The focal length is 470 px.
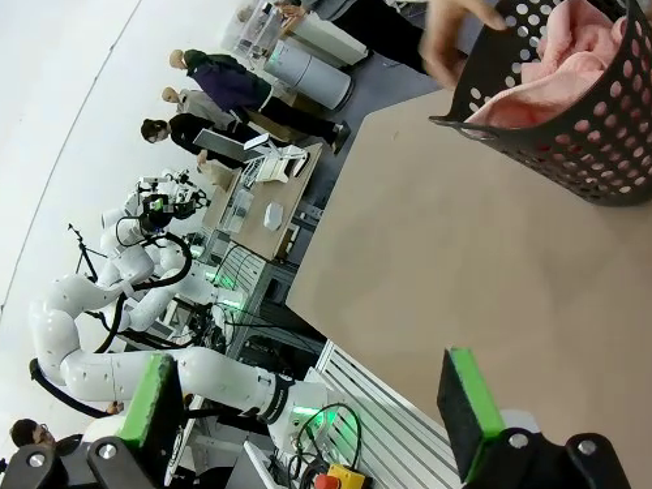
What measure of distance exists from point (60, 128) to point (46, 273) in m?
1.23

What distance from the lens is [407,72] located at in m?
3.46

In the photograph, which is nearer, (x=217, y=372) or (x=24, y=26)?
(x=217, y=372)

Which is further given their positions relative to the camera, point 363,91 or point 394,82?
point 363,91

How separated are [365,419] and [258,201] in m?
1.94

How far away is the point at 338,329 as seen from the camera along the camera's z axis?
975 mm

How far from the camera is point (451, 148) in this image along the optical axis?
0.86 metres

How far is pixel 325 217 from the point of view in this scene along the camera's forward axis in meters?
1.29

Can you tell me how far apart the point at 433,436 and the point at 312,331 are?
1.72 meters

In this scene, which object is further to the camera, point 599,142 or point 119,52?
point 119,52

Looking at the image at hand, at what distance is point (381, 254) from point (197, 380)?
0.48 m

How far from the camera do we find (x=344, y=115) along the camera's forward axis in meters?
4.38

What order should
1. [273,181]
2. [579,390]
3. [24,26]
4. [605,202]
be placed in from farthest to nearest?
[24,26], [273,181], [605,202], [579,390]

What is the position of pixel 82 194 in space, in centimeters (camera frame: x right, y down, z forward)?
(-201.5, -40.8, 353.0)

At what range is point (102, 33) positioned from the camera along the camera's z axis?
3334 mm

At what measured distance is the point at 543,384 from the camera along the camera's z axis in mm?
487

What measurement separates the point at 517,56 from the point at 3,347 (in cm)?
440.5

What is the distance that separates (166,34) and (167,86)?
0.47m

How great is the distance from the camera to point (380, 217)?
101.4cm

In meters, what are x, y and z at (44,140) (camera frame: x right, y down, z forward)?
(-2.295, -0.855, 3.308)

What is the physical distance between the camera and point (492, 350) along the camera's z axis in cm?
58.0

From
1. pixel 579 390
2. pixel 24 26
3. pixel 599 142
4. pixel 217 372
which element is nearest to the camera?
pixel 599 142

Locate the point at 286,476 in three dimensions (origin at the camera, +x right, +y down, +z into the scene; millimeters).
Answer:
(-97, 616, 1141)
